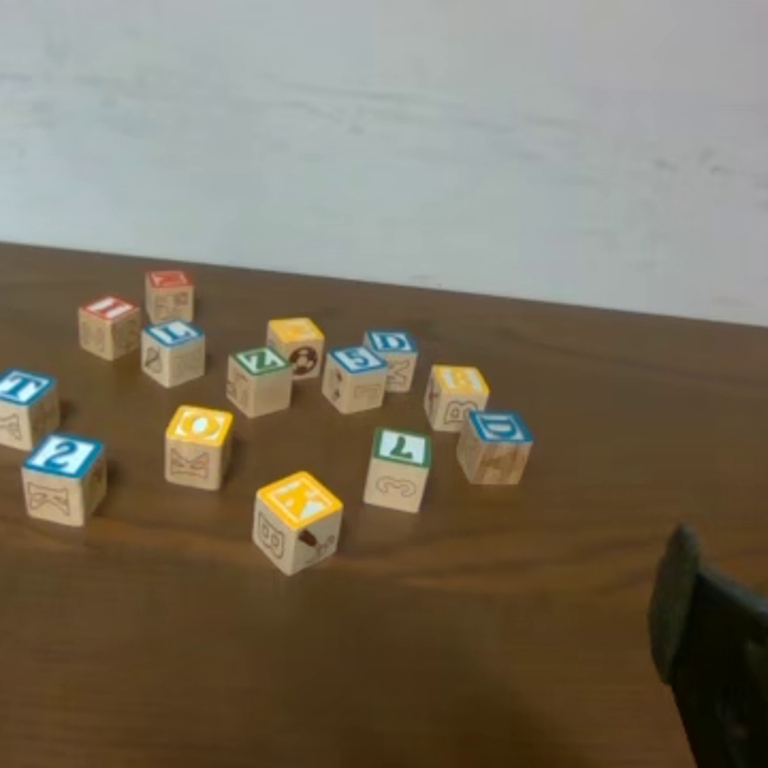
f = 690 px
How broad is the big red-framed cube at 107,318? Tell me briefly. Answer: Just about 39 millimetres.
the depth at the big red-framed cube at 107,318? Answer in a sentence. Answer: The camera is 447 millimetres from the big red-framed cube at 107,318.
